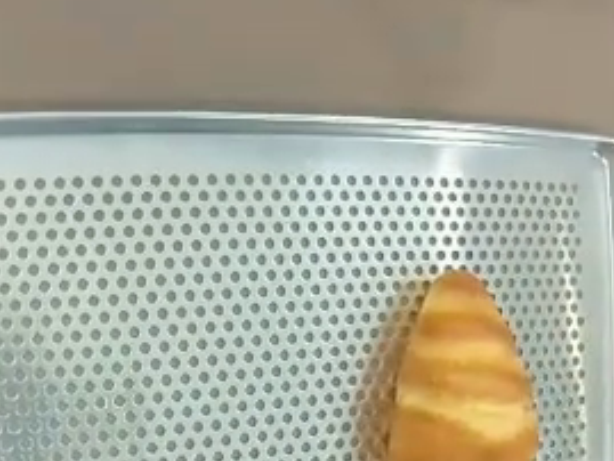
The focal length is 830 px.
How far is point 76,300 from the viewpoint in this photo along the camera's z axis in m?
0.328

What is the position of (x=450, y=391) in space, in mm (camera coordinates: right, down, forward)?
(61, 67, 340)

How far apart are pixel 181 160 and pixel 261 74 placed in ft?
0.181

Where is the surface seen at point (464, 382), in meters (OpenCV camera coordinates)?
(0.067, 0.063, 0.341)

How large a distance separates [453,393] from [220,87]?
0.166 metres

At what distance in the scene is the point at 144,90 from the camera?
349 millimetres

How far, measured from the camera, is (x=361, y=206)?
0.379 meters

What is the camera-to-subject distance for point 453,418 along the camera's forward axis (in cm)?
33.6

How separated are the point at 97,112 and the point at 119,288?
73 millimetres

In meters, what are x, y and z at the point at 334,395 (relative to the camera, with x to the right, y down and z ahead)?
(0.012, 0.074, 0.365)

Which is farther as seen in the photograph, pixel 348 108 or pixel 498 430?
pixel 348 108

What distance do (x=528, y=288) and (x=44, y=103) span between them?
0.248 metres

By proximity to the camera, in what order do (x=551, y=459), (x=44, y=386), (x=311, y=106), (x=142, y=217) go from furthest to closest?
1. (x=551, y=459)
2. (x=311, y=106)
3. (x=142, y=217)
4. (x=44, y=386)

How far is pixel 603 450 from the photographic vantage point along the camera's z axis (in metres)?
0.419

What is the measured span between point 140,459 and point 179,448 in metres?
0.017

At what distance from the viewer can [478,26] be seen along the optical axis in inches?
16.24

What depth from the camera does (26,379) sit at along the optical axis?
0.318m

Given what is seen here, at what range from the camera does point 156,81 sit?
1.150 feet

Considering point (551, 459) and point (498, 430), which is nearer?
point (498, 430)

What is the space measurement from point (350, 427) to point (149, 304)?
107 mm

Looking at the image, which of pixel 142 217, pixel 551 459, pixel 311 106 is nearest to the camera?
pixel 142 217

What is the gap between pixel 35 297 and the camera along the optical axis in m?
0.322

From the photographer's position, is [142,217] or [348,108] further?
[348,108]
